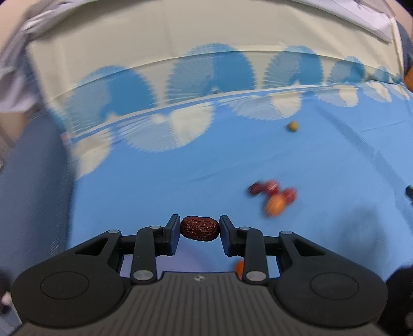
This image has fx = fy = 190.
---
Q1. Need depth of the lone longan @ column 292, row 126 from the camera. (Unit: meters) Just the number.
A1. 0.434

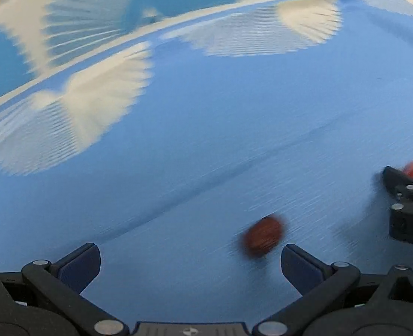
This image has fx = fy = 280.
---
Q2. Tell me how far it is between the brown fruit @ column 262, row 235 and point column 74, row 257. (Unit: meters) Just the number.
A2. 0.115

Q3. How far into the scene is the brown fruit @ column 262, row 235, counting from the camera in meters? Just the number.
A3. 0.173

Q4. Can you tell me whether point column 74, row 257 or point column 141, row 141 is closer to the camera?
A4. point column 74, row 257

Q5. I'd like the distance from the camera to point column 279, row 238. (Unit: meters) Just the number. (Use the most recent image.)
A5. 0.170

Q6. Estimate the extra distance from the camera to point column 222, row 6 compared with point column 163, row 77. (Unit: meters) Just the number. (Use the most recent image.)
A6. 0.053

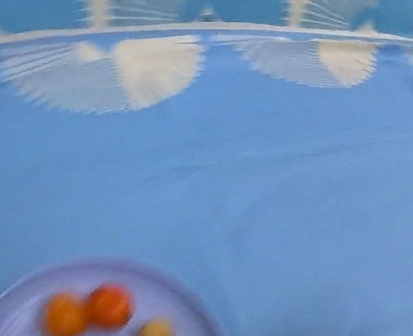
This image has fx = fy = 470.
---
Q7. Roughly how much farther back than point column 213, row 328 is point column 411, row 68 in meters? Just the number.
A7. 0.372

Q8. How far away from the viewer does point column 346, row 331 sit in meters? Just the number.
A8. 0.377

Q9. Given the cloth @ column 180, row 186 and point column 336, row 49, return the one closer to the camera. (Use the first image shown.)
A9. cloth @ column 180, row 186

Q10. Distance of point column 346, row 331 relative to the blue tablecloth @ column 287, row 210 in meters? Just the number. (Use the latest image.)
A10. 0.136

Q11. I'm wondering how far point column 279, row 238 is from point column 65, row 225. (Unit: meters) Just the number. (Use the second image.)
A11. 0.177

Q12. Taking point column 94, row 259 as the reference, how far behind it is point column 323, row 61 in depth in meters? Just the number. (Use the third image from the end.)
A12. 0.436

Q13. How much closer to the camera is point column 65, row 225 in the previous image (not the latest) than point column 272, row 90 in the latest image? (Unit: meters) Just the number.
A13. 0.388

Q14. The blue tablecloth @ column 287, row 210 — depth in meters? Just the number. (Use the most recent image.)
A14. 0.465

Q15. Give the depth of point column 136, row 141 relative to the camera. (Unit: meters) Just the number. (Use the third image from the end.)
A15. 0.491

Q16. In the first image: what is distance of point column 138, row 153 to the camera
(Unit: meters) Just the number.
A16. 0.467

